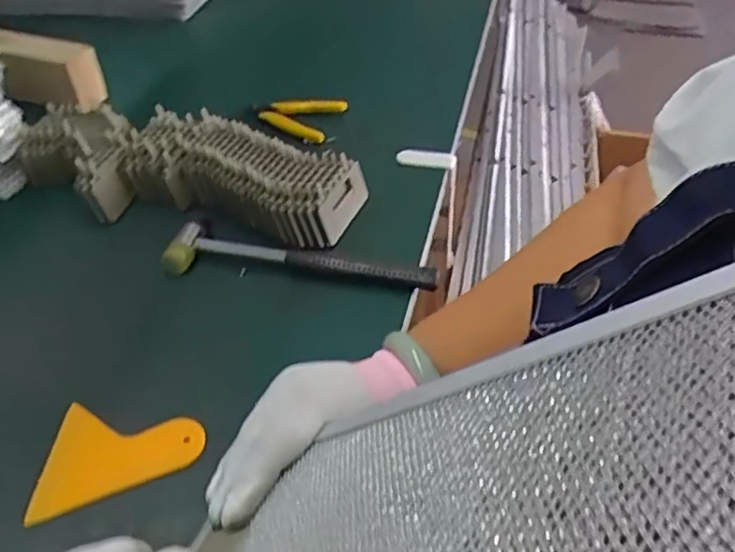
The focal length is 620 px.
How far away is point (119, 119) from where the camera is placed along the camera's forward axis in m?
0.63

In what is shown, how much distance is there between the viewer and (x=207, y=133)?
0.61 meters

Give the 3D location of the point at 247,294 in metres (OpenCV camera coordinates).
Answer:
(-0.105, 0.016, 0.546)

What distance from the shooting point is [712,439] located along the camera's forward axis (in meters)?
0.15

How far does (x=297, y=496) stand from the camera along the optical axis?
325 millimetres

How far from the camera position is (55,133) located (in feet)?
1.99

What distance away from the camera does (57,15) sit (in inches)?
39.52

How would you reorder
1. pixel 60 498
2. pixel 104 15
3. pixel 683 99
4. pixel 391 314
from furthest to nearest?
pixel 104 15 > pixel 391 314 > pixel 60 498 > pixel 683 99

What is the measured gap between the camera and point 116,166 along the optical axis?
0.59 meters

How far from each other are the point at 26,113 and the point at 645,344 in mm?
638

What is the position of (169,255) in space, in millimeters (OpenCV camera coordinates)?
(-168, -17, 527)

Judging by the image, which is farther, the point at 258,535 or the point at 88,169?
the point at 88,169

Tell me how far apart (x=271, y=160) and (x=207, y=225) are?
0.278 feet

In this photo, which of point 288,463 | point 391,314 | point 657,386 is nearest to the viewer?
point 657,386

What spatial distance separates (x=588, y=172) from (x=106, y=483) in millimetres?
827

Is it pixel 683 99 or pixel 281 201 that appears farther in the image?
pixel 281 201

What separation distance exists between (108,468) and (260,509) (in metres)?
0.12

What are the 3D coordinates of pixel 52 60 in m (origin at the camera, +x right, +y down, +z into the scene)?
(-0.367, -0.251, 0.727)

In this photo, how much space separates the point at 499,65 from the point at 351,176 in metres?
0.59

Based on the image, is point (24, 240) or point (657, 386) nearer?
point (657, 386)

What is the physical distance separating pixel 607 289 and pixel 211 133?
0.47 m

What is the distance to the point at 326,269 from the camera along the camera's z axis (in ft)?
1.72

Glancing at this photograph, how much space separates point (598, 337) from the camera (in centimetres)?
21.3
